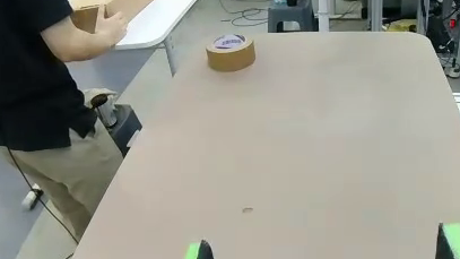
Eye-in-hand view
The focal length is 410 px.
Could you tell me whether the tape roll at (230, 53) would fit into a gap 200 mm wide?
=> yep
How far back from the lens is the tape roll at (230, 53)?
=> 870 mm
